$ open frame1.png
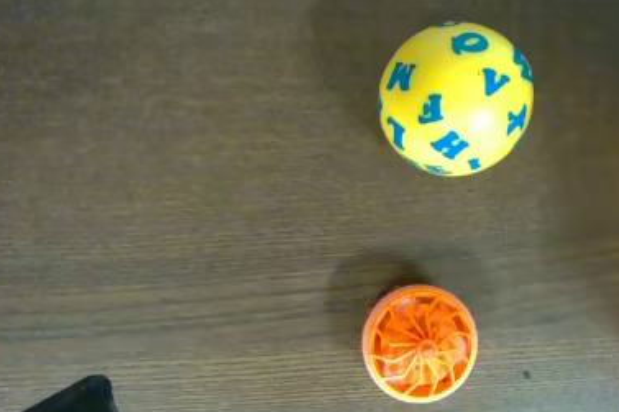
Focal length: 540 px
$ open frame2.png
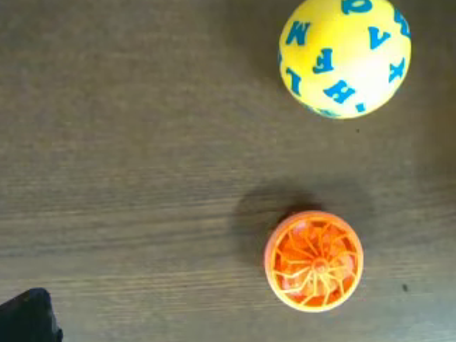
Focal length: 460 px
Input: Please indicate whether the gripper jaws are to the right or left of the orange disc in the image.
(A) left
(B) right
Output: (A) left
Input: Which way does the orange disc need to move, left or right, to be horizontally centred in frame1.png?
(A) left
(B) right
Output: (A) left
